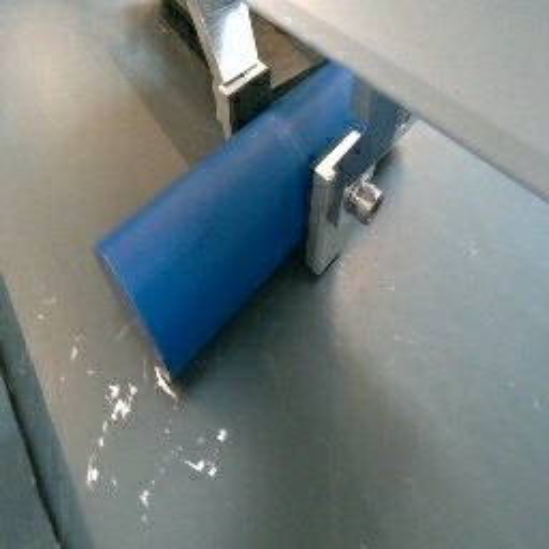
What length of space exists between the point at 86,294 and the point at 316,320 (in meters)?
0.091

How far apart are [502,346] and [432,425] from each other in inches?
1.66

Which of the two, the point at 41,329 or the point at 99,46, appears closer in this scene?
the point at 41,329

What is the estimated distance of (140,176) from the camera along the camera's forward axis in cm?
16.1

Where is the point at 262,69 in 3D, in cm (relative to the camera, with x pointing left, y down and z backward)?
(0.2, -6.7, -14.5)

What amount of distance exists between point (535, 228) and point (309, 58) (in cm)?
13.7

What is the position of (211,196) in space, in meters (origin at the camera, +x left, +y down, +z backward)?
(0.019, -0.020, -0.114)

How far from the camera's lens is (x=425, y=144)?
181mm

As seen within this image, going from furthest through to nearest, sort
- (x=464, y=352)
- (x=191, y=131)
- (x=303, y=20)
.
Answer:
(x=191, y=131) > (x=464, y=352) > (x=303, y=20)

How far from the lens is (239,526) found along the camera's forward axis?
10.0 cm

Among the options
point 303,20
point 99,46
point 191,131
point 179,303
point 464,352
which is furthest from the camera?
point 99,46

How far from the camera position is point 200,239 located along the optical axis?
0.110 metres

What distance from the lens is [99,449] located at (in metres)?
0.107

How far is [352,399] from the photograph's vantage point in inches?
4.66

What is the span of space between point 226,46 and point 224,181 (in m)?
0.049

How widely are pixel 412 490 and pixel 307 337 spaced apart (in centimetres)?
5.1

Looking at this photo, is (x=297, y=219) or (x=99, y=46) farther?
(x=99, y=46)

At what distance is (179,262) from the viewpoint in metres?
0.106

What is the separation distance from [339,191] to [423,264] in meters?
0.053

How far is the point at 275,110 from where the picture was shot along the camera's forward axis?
137mm

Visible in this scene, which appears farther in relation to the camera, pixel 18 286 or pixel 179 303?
pixel 18 286

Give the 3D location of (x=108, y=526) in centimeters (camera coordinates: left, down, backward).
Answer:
(4.8, 5.6, -9.8)

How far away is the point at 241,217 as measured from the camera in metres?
0.116
